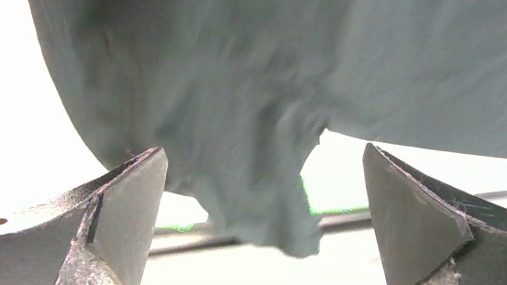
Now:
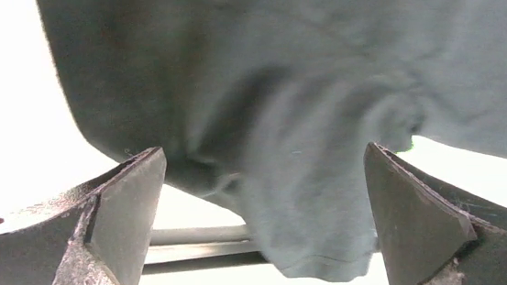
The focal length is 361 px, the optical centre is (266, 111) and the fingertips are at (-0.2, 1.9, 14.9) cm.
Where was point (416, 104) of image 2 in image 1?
[320, 108]
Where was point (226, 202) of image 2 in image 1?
[187, 195]
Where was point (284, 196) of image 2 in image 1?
[232, 190]
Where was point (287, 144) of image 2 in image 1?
[226, 146]
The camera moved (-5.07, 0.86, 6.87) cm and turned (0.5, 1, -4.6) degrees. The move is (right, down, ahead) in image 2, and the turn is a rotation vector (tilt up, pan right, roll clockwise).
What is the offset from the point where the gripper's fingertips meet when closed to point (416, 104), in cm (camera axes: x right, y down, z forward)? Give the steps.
Same point in image 1: (320, 108)
Lens distortion: small
With the camera's turn undone = (320, 108) rotated by (-0.5, -1, 4.6) degrees = (314, 115)
Parallax in x = 314 - 416 = -102 px
Pixels from centre = 314 - 266 = 48 px
Depth = (focal length · move right - pixels from centre · move ahead) / parallax = (361 · (-5.07) - 48 · 6.87) / (-102) = (-1830.27 - 329.76) / (-102) = -2160.03 / (-102) = 21.2 cm
Right of the camera = (x - centre x) · depth / focal length = (416 - 266) · 21.2 / 361 = 8.8 cm
Down from the camera = (y - centre y) · depth / focal length = (104 - 111) · 21.2 / 361 = -0.4 cm
From the fingertips = (right, down, depth) - fingertips = (8.8, -0.4, 21.2) - (-0.2, 1.9, 14.9) = (9.0, -2.3, 6.3) cm
Between the fingers? no
